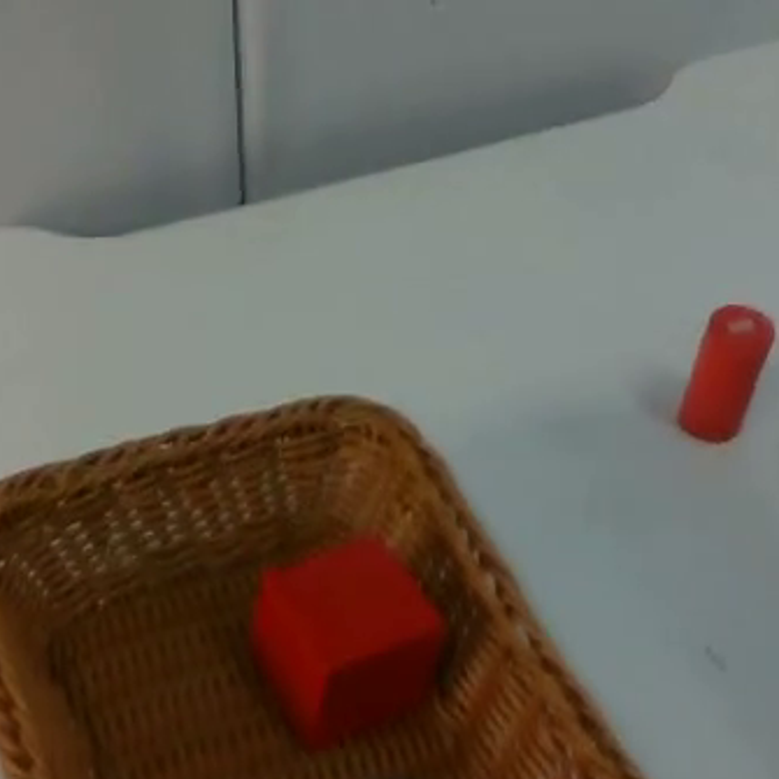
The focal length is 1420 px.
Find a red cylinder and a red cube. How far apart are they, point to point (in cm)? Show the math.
Red cylinder: pixel (735, 345), depth ≈ 61.3 cm
Red cube: pixel (347, 633), depth ≈ 48.7 cm
Offset across the image ≈ 19.9 cm
Depth offset = 61.3 − 48.7 = 12.6 cm
Straight-line distance = √(offset across the image² + depth offset²) = √(19.9² + 12.6²) = 23.6 cm
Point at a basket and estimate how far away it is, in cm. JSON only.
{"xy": [94, 575], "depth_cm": 55.4}
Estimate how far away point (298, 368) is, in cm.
67.6
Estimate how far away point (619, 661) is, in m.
0.568
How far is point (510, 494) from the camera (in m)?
0.626
